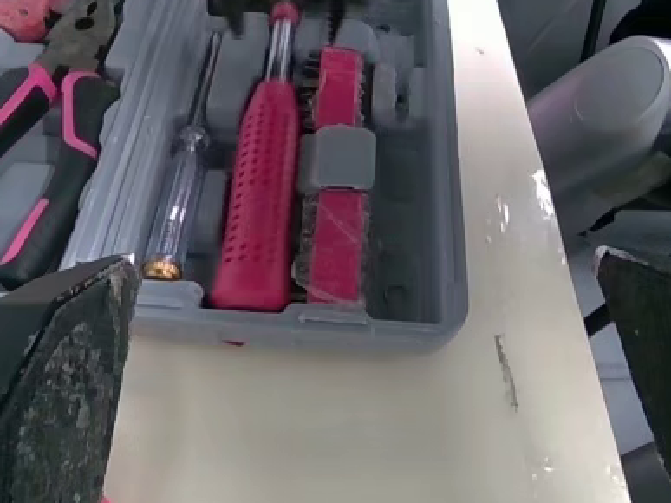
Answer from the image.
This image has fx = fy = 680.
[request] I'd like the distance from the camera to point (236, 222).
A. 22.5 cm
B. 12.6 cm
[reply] A
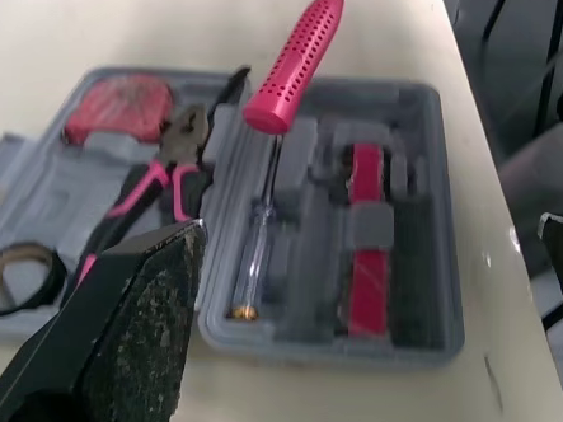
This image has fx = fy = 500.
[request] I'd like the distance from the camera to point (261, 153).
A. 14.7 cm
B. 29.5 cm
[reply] B
